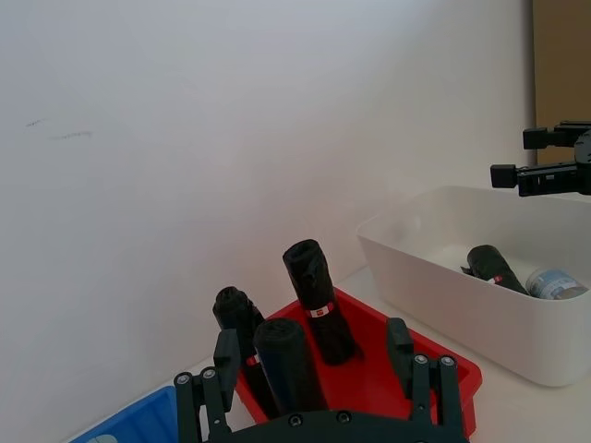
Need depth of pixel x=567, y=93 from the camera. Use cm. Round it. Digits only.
71
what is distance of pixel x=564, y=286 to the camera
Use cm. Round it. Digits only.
39
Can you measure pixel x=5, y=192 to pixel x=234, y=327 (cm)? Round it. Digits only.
29
